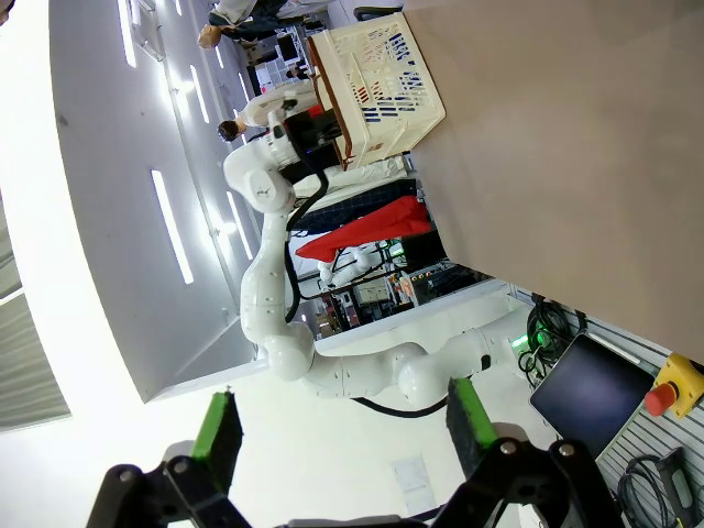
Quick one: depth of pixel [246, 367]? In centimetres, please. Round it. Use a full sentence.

Relative to the camera, pixel [246, 367] sits at a depth of 216 cm.

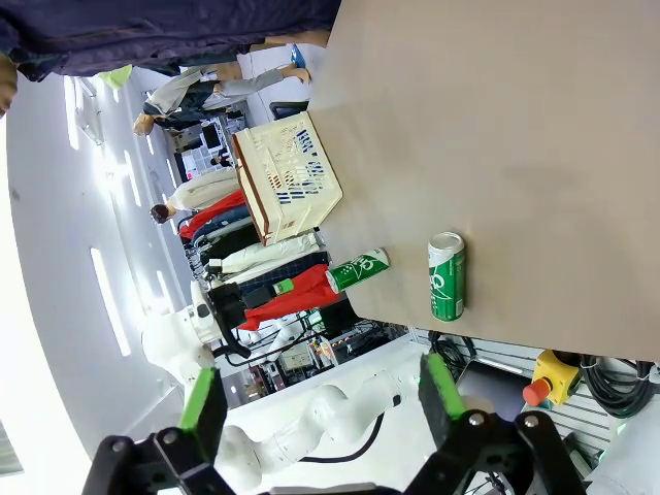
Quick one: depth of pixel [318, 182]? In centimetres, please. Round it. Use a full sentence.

Relative to the camera, pixel [318, 182] sits at a depth of 90 cm.

